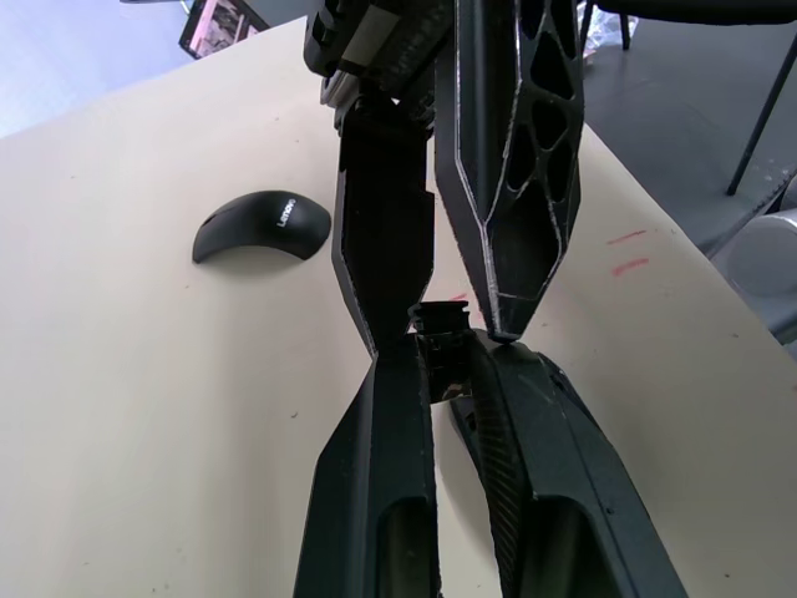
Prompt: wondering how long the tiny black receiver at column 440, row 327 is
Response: Best guess, 1.2 centimetres.

